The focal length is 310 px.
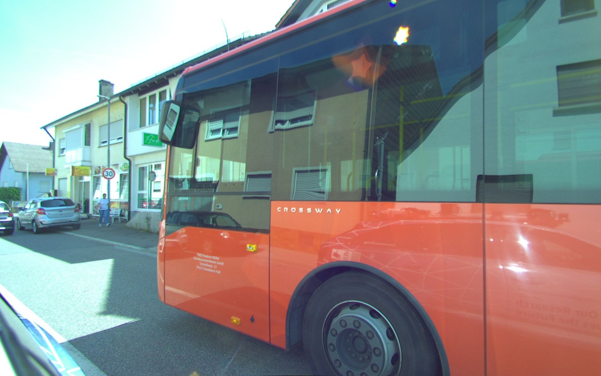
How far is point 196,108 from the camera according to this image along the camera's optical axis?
355 centimetres

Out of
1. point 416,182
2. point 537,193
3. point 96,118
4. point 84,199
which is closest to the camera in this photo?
point 537,193

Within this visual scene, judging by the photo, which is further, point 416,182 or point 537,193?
point 416,182

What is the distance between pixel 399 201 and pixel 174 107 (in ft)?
8.29

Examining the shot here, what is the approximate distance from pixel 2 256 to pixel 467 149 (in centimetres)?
1096

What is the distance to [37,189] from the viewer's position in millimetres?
35666

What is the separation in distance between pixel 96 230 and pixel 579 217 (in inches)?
653

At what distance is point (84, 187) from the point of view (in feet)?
69.8

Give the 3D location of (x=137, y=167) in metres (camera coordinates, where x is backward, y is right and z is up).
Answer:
(-16.40, -8.33, 0.98)

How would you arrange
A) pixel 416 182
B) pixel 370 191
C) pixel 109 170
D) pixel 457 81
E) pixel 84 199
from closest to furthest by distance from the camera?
pixel 457 81, pixel 416 182, pixel 370 191, pixel 109 170, pixel 84 199

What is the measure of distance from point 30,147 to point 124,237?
38237 mm

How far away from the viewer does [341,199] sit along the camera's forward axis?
2.17m

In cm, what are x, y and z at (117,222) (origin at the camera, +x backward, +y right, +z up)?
(-1739, -992, -191)

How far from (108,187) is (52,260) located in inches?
460

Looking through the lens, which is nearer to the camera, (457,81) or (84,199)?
(457,81)

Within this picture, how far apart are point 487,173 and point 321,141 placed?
1705 mm

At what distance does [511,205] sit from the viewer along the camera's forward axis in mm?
1584

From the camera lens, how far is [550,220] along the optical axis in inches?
58.3

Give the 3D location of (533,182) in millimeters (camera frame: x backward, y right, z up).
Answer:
(-1547, 1176, 23)

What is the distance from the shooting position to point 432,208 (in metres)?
1.74

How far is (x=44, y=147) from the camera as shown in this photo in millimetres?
40424

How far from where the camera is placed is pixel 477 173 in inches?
66.3

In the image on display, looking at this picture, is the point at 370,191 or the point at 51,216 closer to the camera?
the point at 370,191
